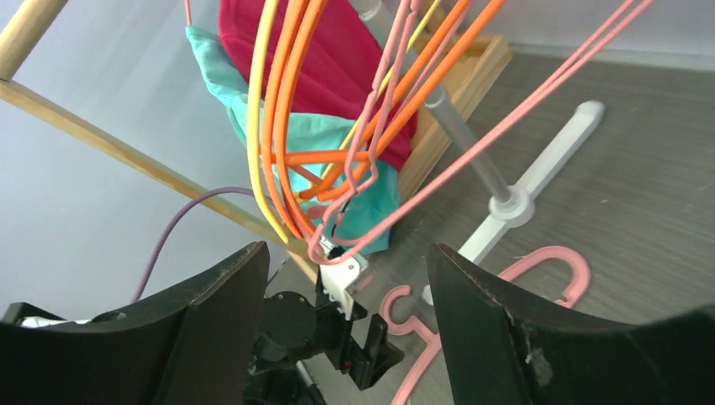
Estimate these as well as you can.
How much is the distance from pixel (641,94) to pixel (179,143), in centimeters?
75.1 centimeters
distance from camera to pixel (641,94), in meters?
0.504 meters
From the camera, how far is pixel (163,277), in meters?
0.775 meters
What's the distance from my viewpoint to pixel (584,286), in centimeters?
43.7 centimeters
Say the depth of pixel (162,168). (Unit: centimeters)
53.6 centimeters
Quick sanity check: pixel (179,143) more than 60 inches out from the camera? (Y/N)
N
